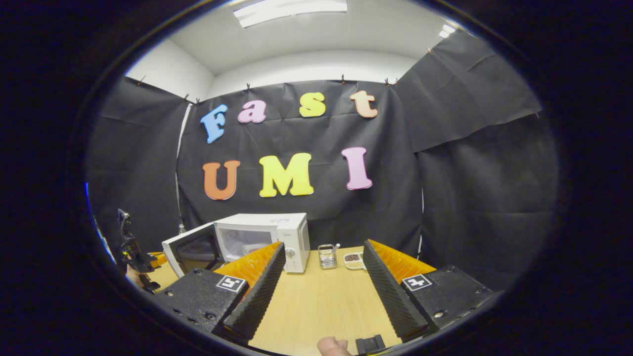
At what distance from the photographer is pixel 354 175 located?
997 millimetres

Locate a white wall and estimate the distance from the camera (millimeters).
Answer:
[316,66], 1103 millimeters

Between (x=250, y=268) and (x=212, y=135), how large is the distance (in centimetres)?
129.2

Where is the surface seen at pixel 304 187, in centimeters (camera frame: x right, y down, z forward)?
(-7.9, 4.3, 101.7)

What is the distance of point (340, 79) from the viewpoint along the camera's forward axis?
107.3 centimetres

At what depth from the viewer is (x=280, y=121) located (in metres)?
1.050

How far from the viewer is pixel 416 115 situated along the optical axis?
875mm

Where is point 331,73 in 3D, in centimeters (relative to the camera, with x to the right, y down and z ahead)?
(12.3, -108.5, 109.7)

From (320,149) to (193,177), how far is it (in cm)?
100.8

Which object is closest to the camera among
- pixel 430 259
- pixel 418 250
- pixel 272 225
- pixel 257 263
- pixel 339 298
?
pixel 257 263

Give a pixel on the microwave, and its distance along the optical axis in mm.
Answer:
(262,237), 745 mm

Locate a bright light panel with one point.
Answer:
(289, 6)

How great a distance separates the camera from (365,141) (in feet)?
3.348

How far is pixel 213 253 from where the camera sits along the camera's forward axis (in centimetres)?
55.7

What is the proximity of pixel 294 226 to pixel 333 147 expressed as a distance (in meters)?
0.666

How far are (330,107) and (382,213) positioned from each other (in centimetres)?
93.9

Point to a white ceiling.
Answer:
[316, 29]

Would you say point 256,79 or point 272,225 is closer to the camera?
point 272,225

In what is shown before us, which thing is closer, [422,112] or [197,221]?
[422,112]

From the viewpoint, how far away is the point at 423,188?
3.077 feet

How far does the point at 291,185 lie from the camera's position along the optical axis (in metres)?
1.023
